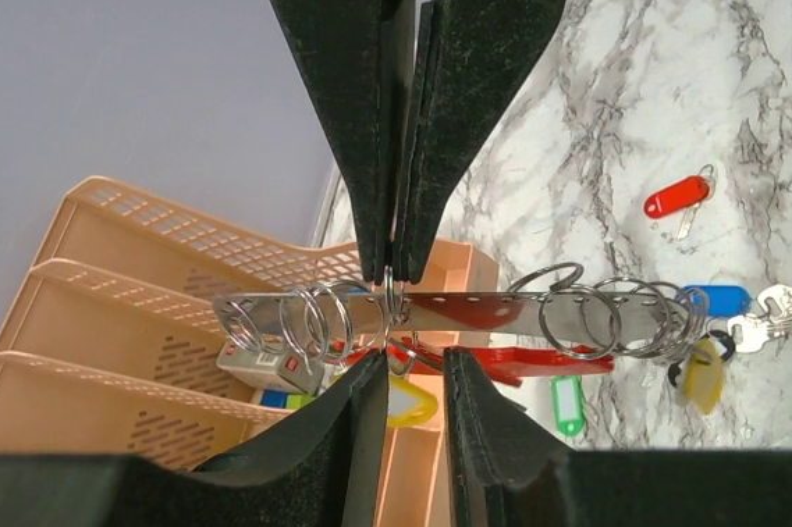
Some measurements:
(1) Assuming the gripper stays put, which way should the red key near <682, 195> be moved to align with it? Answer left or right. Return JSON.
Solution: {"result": "left"}
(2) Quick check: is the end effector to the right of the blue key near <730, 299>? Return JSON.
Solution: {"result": false}
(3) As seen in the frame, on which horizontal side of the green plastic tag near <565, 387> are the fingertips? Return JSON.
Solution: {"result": "left"}
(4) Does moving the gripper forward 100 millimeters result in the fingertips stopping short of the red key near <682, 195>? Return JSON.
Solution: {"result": true}
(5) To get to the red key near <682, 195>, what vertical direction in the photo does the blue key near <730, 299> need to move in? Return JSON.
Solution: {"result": "up"}
